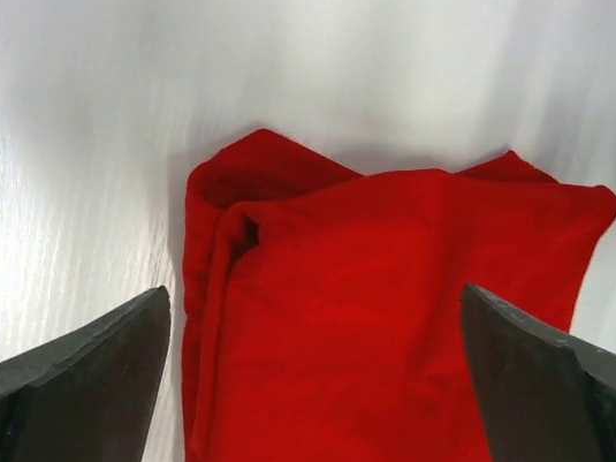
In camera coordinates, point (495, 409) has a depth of 11.7 cm.
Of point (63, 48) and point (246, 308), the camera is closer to point (63, 48).
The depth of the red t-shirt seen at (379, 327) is 25.5 cm.
